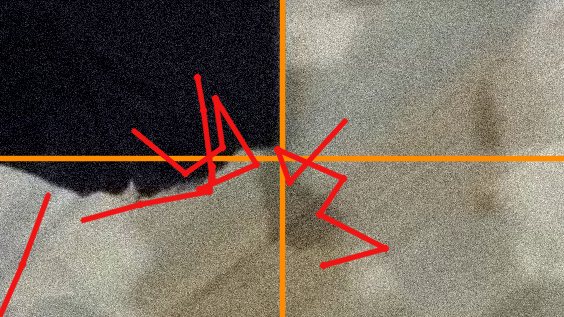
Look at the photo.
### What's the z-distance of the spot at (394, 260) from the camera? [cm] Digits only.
34.8

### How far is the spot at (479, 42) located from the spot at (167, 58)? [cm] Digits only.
23.4

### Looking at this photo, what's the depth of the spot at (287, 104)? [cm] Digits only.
38.0

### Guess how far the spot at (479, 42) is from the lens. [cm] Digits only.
34.3

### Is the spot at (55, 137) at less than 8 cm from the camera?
no

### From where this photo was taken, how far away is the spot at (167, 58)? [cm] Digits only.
14.2

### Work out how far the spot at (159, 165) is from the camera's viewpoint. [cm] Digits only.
17.2

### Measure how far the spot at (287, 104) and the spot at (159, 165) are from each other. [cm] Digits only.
21.2

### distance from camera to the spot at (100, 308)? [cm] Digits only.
41.7

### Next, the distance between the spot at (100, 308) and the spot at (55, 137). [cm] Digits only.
27.1

